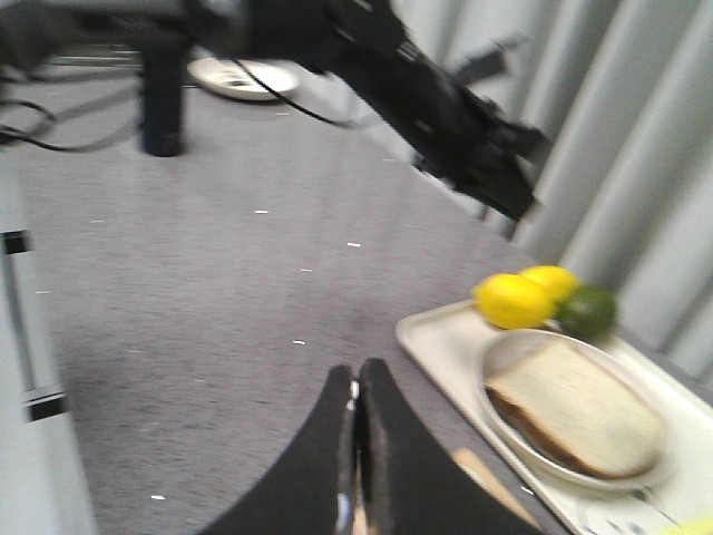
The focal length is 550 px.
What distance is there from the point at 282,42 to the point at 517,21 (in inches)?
21.75

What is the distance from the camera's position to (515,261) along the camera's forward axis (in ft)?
2.64

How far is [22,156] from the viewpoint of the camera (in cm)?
79.3

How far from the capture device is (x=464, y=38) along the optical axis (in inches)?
36.11

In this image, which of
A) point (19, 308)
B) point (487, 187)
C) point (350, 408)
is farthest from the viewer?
point (19, 308)

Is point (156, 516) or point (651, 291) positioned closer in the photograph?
point (156, 516)

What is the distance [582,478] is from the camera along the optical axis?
0.46 metres

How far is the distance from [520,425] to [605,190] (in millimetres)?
376

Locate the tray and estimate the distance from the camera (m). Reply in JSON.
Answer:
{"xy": [433, 334], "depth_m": 0.624}

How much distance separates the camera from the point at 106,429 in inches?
17.52

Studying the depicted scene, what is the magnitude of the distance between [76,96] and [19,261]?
541 millimetres

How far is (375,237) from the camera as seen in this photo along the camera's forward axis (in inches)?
31.08

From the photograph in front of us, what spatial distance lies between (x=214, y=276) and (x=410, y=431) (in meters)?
0.58

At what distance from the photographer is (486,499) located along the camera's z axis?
66 millimetres

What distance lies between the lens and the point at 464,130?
423 mm

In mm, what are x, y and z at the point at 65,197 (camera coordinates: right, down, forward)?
(-376, -74, 723)

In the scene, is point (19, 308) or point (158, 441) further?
point (19, 308)

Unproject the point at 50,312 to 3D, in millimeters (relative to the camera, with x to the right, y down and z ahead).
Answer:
(-297, 57, 544)
